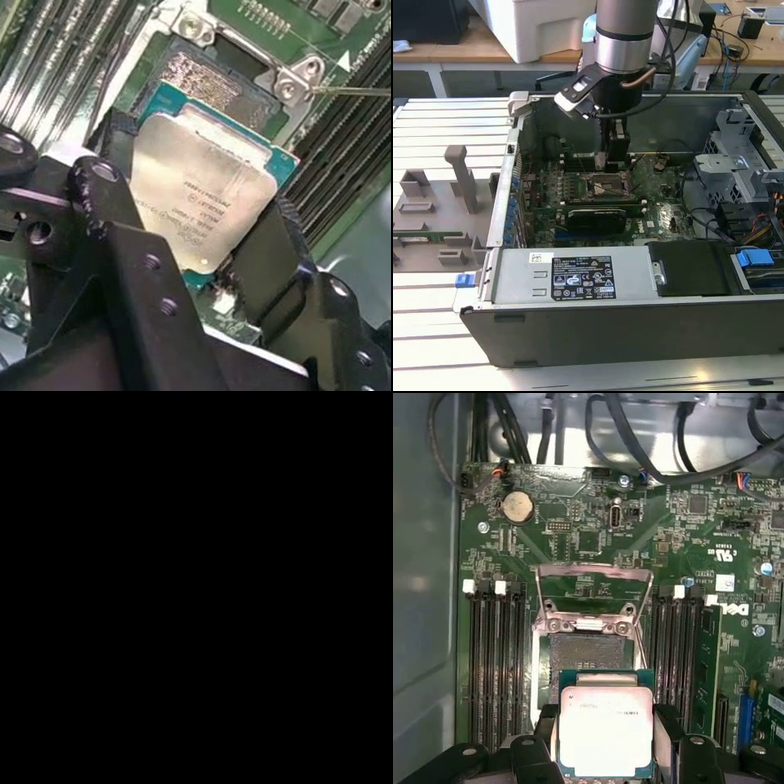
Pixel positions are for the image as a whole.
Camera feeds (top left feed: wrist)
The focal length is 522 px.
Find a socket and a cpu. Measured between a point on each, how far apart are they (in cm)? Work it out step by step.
Socket: at (214, 73), depth ≈ 20.6 cm
Cpu: at (203, 189), depth ≈ 14.6 cm
Offset in the image plane ≈ 4.9 cm
Depth offset = 20.6 - 14.6 = 6.0 cm
Distance = sqrt(offset in the image plane^2 + depth offset^2) = sqrt(4.9^2 + 6.0^2) = 7.7 cm
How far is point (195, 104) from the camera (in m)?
0.138
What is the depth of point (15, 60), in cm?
20.4
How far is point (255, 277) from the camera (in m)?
0.142
